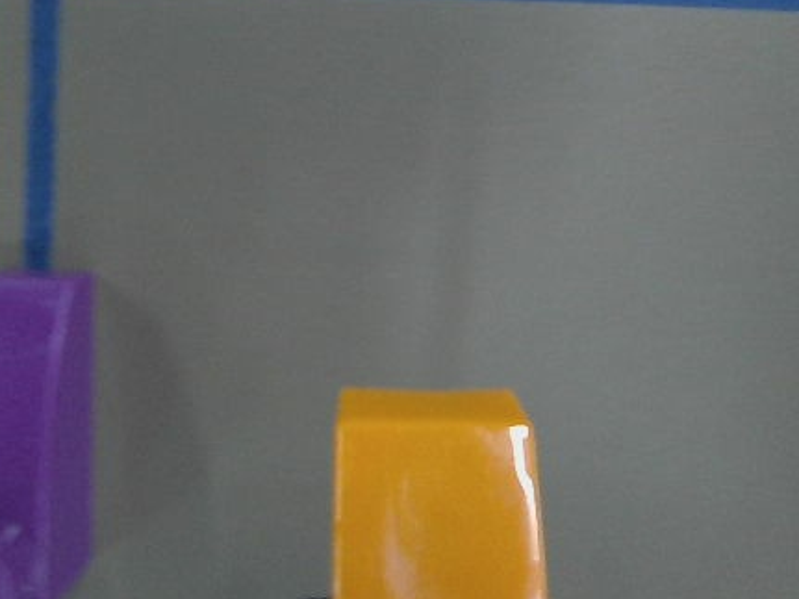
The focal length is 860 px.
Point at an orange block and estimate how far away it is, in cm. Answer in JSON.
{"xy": [440, 549], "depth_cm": 13.5}
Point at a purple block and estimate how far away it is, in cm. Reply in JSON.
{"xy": [15, 549], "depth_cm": 23.6}
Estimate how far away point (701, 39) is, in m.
0.263
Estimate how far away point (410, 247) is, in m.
0.270
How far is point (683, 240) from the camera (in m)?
0.265
